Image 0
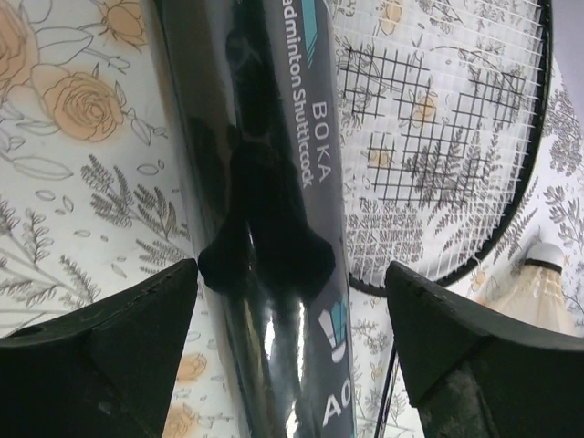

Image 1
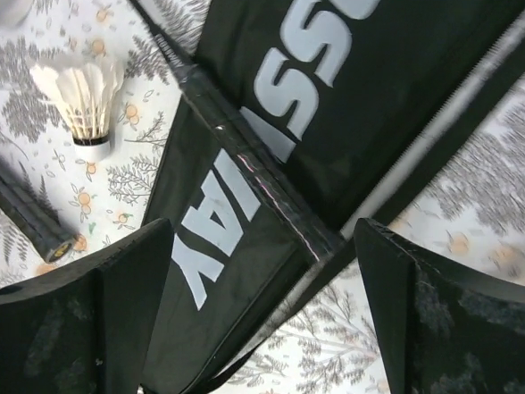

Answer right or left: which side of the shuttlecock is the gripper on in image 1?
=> Right.
